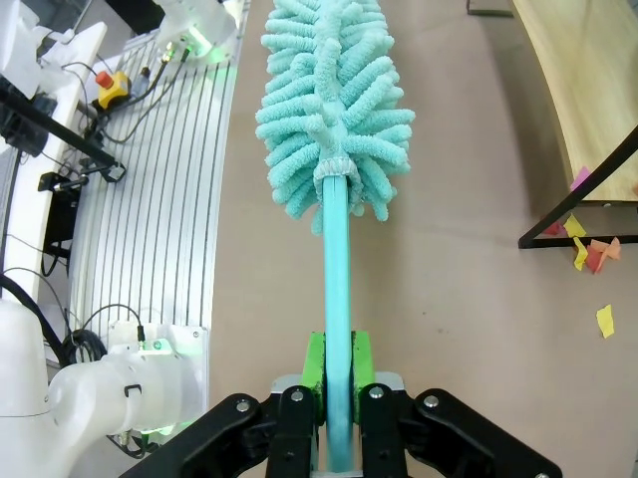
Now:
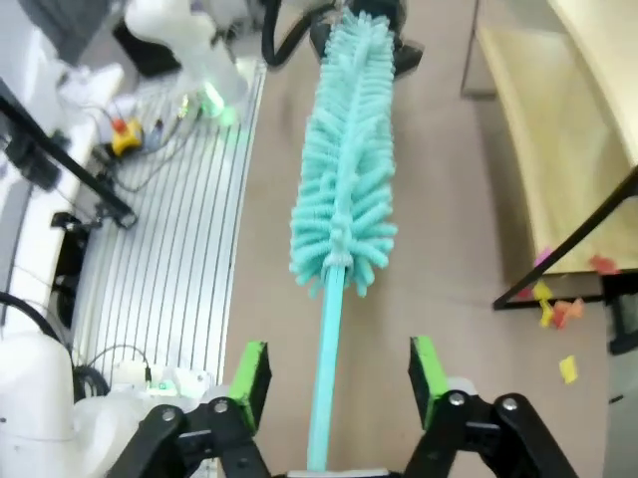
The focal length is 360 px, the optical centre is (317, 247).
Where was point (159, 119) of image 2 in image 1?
[146, 67]
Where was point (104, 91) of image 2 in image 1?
[87, 48]
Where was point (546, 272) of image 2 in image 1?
[586, 198]
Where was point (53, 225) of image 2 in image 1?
[41, 187]
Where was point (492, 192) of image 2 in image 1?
[512, 113]
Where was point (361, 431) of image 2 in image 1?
hidden
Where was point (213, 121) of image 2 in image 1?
[201, 61]
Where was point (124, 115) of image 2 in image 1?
[111, 68]
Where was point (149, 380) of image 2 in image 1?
[142, 340]
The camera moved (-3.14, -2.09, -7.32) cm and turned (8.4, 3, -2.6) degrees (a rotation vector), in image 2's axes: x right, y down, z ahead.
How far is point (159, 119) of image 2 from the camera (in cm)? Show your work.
Match in image 1: (146, 67)
Lens distortion: too large to triangulate
Depth ≈ 90.6 cm
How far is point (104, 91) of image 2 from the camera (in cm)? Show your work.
Match in image 1: (87, 48)
Lens distortion: too large to triangulate
Depth ≈ 87.6 cm
